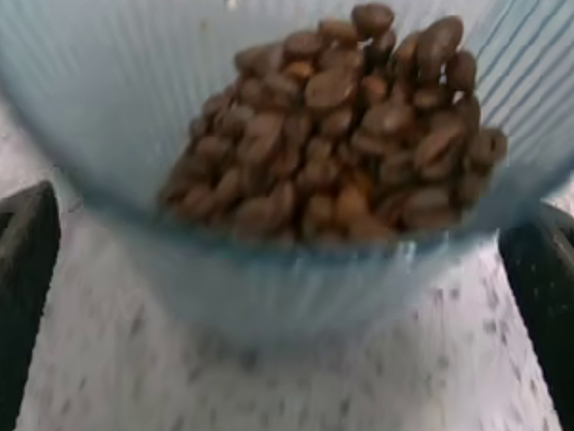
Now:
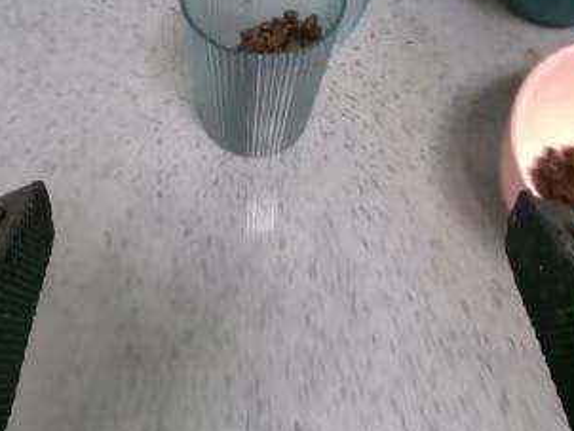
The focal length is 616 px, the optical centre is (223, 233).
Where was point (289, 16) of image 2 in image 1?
[372, 18]
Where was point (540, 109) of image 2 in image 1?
out of view
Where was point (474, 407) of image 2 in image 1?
out of view
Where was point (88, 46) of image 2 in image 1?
out of view
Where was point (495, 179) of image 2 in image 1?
out of view
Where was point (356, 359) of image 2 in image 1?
out of view
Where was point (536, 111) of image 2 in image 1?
out of view
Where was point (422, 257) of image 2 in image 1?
out of view
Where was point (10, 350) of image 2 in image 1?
on the gripper
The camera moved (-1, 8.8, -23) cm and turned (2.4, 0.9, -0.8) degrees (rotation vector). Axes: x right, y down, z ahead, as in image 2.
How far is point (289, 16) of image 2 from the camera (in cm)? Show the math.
In image 1: (372, 18)
Lens distortion: small
Without the rotation = (372, 18) rotated by (-2.4, -0.9, 0.8) degrees = (363, 49)
Parallax in x = 363 - 289 = 74 px
Pixels from centre = 363 - 223 = 140 px
Depth = (focal length · move right - pixels from centre · move ahead) / parallax = (616 · (-1) - 140 · (-23)) / 74 = (-616 - (-3220)) / 74 = 2604 / 74 = 35.2 cm
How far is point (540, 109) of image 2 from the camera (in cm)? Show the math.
In image 1: out of view, so can't triangulate
Estimated depth ≈ 34.8 cm
